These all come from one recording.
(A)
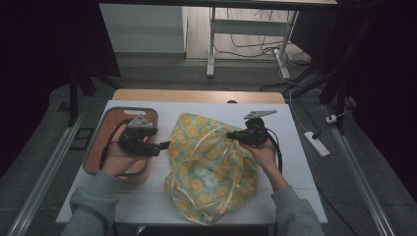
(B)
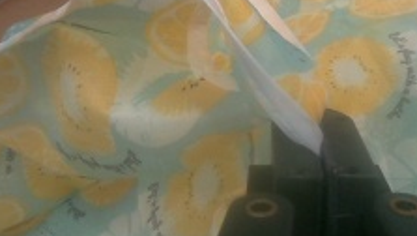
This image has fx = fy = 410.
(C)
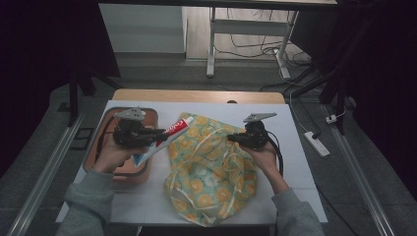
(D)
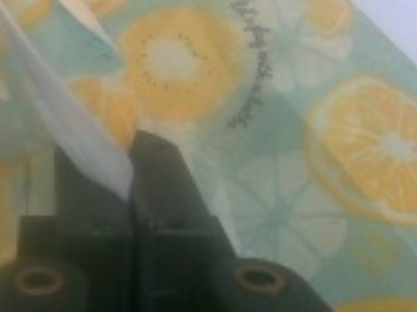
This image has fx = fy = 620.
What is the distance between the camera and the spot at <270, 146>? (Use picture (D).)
20.0 cm

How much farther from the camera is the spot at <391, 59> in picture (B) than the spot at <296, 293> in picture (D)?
12.4 cm

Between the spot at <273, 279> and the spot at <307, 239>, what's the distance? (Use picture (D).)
10.8 cm

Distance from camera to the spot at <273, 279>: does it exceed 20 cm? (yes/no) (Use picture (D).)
no

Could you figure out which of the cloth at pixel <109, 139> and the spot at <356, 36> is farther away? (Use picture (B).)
the spot at <356, 36>

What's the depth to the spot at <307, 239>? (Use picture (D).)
18.1 cm

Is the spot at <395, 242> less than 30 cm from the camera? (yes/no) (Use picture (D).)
yes

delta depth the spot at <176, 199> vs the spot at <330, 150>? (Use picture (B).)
10.3 cm

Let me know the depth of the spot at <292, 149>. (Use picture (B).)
9.2 cm

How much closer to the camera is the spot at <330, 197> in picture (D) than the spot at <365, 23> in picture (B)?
3.4 cm

